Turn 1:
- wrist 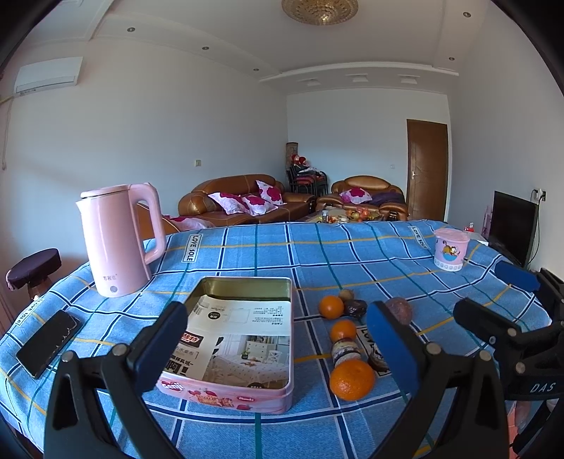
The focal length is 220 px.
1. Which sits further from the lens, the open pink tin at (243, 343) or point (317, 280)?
Point (317, 280).
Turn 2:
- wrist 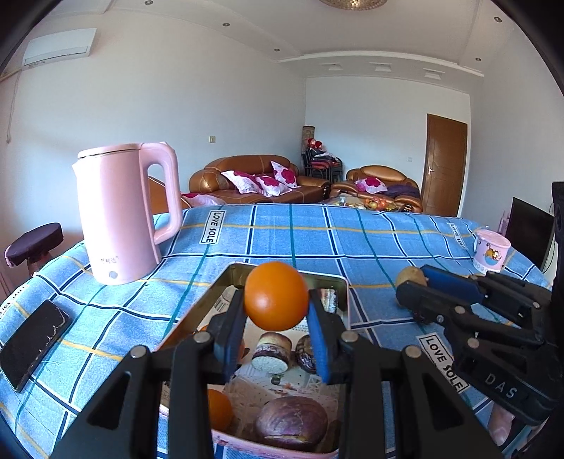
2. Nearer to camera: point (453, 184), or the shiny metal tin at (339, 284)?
The shiny metal tin at (339, 284).
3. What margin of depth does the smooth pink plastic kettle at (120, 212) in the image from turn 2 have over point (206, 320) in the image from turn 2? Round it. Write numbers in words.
Four centimetres.
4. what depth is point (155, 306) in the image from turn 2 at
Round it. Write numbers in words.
Twenty-four centimetres.
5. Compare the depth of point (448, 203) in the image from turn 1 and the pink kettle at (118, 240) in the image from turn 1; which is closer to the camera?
The pink kettle at (118, 240) in the image from turn 1.
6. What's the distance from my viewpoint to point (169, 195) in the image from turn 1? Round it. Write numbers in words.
Two hundred thirty-five centimetres.
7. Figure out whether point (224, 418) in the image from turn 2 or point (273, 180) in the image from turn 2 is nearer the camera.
Point (224, 418) in the image from turn 2.
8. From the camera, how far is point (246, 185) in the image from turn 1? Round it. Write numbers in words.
Three hundred nine centimetres.
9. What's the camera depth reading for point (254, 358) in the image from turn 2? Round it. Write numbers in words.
Sixteen centimetres.
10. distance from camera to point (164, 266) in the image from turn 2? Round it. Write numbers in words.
Thirty-three centimetres.
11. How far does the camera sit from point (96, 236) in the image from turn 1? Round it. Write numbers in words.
Thirty centimetres.
